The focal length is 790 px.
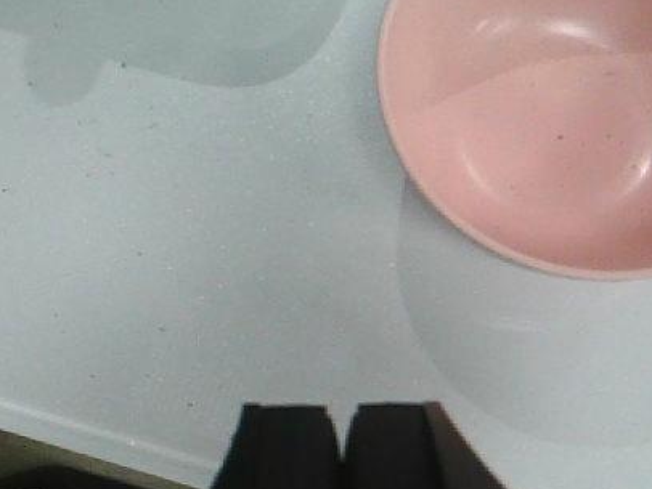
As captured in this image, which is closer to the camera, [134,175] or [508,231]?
[508,231]

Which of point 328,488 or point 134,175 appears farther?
point 134,175

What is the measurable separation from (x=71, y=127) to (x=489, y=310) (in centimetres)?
17.3

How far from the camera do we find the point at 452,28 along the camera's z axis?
283 millimetres

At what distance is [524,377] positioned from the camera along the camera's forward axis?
0.279 metres

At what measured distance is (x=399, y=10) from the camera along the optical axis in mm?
254

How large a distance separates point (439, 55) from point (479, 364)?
11.1 centimetres

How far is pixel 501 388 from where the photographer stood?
0.278 metres

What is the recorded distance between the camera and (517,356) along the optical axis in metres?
0.280

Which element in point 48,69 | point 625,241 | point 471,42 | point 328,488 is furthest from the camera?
point 48,69

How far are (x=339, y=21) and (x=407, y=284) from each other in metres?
0.109

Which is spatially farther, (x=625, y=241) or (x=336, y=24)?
(x=336, y=24)

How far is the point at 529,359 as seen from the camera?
0.280 metres

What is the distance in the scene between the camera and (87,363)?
0.286 m

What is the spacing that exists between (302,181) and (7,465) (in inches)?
35.41

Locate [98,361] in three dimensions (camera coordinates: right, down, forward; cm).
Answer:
(-8.2, 4.2, 28.6)

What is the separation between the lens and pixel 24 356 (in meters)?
0.287

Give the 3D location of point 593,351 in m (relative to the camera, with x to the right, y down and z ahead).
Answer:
(0.094, 0.038, 0.280)

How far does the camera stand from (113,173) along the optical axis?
0.303 metres

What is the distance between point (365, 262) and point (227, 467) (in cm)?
19.6

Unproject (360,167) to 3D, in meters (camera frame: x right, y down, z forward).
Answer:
(0.013, -0.029, 0.300)

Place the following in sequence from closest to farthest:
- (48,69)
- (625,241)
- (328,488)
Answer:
1. (328,488)
2. (625,241)
3. (48,69)

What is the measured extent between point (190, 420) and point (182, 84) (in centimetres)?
12.9
